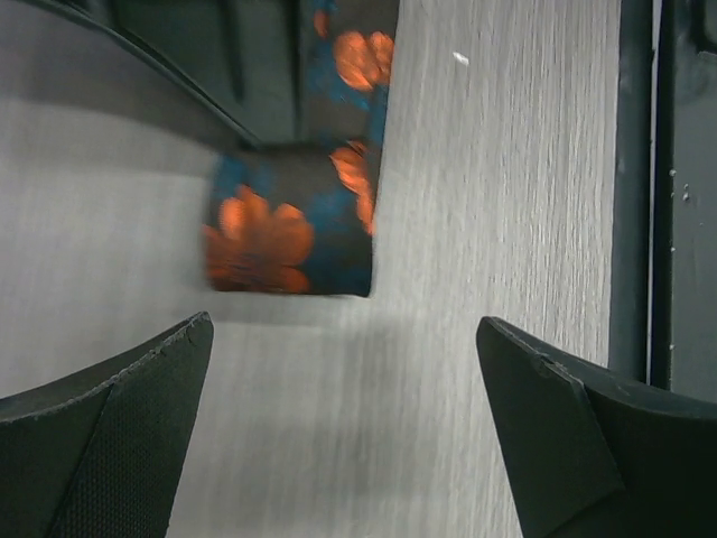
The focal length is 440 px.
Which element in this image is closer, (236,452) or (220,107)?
(220,107)

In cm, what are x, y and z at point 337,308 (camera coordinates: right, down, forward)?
(-1.0, 1.6, 19.4)

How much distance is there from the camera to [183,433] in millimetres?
125

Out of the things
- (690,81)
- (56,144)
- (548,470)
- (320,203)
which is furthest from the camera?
(690,81)

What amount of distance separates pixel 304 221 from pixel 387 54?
98mm

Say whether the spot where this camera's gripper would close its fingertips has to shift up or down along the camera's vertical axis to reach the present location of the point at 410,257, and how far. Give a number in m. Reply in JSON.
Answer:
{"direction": "up", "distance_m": 0.025}

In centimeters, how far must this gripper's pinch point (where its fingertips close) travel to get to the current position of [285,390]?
5.5

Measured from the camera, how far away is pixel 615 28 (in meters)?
0.253

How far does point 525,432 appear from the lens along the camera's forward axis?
0.365ft

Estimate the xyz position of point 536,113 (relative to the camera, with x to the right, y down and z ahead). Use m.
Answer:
(0.094, -0.084, 0.232)

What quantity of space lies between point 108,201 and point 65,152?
26mm

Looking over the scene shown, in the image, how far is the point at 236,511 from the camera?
0.174m

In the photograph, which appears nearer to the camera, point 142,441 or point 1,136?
point 142,441

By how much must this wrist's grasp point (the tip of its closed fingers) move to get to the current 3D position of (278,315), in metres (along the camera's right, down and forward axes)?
(-0.031, 0.001, 0.038)

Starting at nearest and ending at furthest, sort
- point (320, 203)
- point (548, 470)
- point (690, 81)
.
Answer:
point (548, 470) → point (320, 203) → point (690, 81)

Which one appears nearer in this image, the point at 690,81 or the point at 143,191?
the point at 143,191

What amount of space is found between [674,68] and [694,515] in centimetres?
28.6

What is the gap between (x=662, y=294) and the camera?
236 mm

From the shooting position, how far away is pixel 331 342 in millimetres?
192

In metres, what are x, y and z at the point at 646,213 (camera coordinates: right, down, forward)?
(0.159, -0.032, 0.241)

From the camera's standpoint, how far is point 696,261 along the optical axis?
240 millimetres

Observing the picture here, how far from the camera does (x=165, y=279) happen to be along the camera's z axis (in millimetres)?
179

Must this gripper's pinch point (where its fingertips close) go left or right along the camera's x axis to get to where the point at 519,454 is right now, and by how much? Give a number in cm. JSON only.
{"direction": "right", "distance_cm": 4.6}

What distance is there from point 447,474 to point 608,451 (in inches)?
5.28

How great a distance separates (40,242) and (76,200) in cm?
2.1

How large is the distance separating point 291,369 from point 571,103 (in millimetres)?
203

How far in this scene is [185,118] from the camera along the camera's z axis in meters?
0.189
